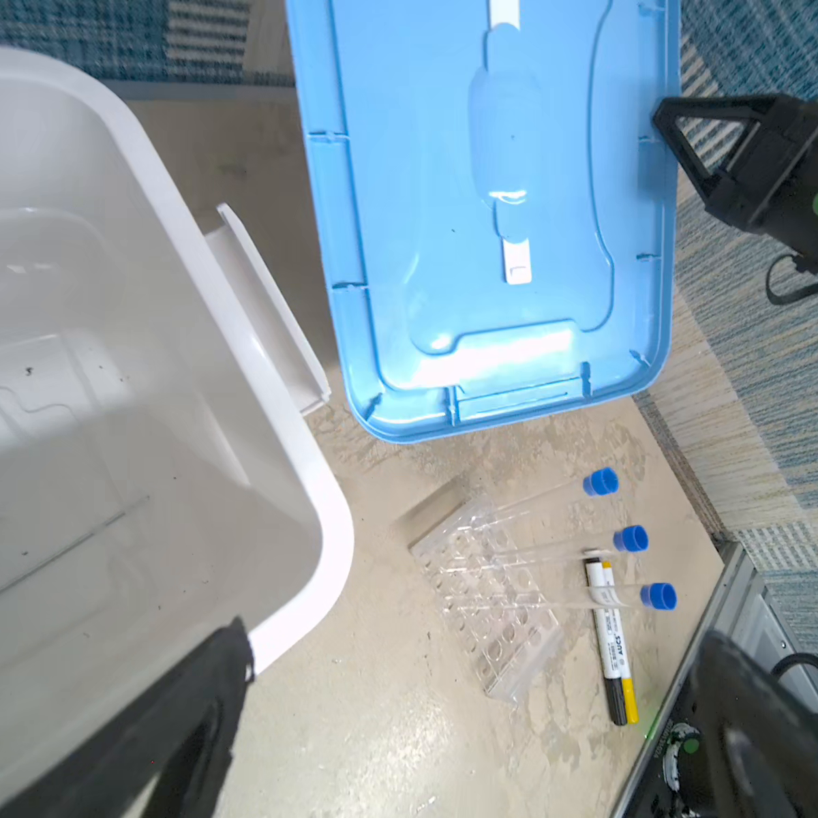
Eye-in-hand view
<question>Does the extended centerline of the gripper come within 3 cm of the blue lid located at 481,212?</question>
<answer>no</answer>
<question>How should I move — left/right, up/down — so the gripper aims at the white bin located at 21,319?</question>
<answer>26.6 cm left and 0.2 cm up</answer>
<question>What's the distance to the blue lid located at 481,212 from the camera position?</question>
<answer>29.1 cm</answer>
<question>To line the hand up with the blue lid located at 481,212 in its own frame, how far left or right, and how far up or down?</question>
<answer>1.0 cm right and 5.4 cm up</answer>
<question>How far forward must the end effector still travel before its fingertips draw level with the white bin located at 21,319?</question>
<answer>20.6 cm</answer>
